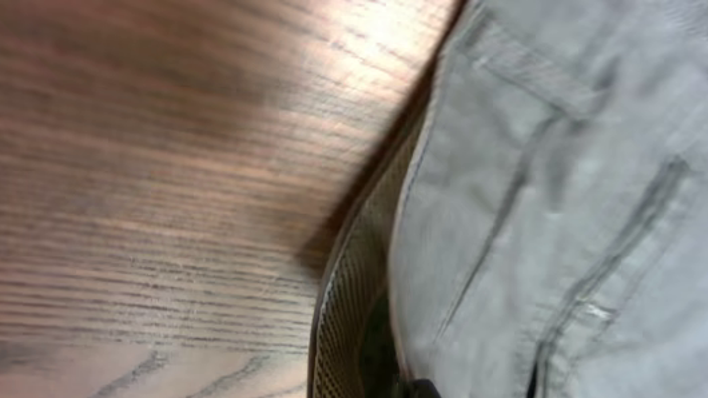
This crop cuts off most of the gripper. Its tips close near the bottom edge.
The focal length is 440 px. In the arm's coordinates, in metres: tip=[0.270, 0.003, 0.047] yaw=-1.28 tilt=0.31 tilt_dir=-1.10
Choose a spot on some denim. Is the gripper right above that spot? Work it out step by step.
Denim: at (613, 246)
Spot straight below the gripper: (362, 295)
Gap right in the picture ≈ 0.108 m
Gap up in the picture ≈ -0.002 m
Picture right, in the arm's axes = (cos(yaw), sin(yaw)) = (cos(-1.28), sin(-1.28)) = (0.287, -0.958)
Picture up, in the arm's axes = (-sin(yaw), cos(yaw)) = (0.958, 0.287)
Move = gap right × picture right + gap up × picture up = 0.108 × (0.287, -0.958) + (-0.002) × (0.958, 0.287) = (0.029, -0.104) m
Target = tip + move = (0.270, 0.003) + (0.029, -0.104) = (0.299, -0.101) m
Distance to move = √(0.029² + (-0.104)²) = 0.108 m
Lined up (within 0.02 m)? 0.108 ≥ 0.02, so no
